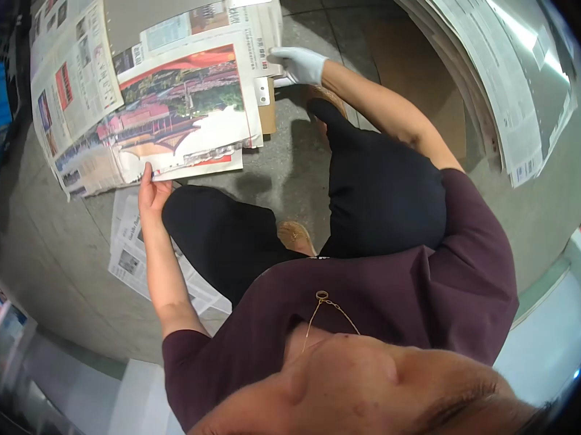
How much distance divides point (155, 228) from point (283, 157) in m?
0.390

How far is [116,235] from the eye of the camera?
0.761m

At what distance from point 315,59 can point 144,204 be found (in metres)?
0.456

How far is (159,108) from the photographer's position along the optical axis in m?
0.394

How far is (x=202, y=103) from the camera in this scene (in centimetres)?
41.0

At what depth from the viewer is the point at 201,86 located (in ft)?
1.277

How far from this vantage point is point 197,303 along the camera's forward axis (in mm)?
984

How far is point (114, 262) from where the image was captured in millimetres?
844

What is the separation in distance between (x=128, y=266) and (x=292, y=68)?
1.071 m

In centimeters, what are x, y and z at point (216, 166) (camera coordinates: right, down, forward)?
(-16.3, -11.3, 46.8)

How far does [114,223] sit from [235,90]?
2.489ft

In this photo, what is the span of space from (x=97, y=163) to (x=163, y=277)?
405mm

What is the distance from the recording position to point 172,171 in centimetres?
43.6

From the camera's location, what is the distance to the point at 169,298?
369mm

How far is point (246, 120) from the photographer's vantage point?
1.439ft

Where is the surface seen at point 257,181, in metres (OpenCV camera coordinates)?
(-0.099, -0.107, 0.658)

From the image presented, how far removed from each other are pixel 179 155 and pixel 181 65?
207 millimetres

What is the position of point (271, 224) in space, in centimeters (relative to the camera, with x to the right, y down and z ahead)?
(-5.2, 2.0, 59.9)
